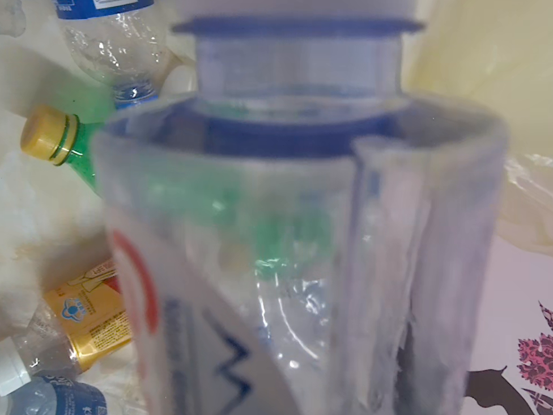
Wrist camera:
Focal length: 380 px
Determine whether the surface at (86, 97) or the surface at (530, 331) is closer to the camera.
surface at (86, 97)
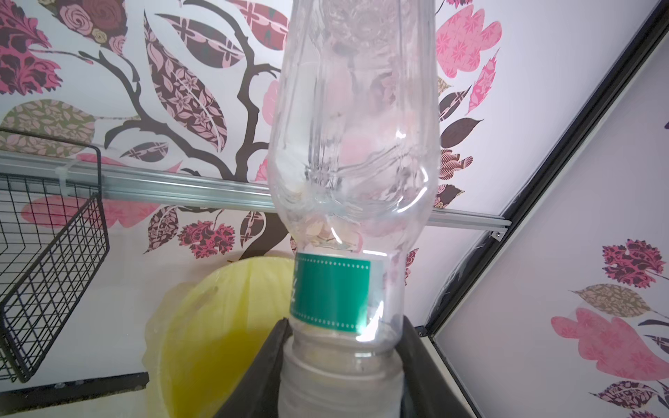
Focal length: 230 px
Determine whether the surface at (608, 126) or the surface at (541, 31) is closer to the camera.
surface at (541, 31)
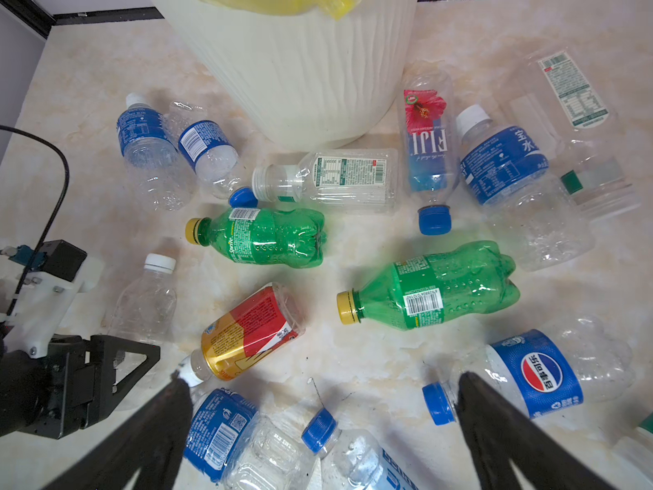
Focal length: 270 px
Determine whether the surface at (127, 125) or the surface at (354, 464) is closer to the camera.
surface at (354, 464)
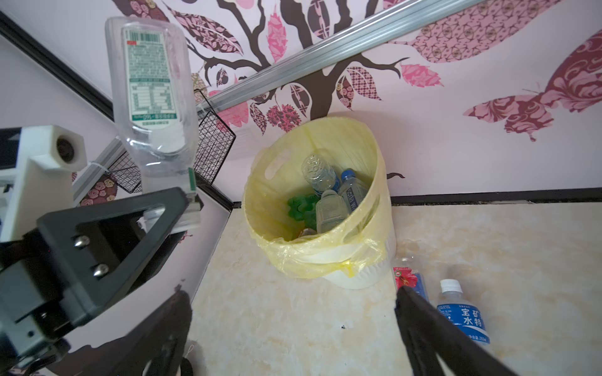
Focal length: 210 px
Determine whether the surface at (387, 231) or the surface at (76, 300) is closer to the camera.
surface at (76, 300)
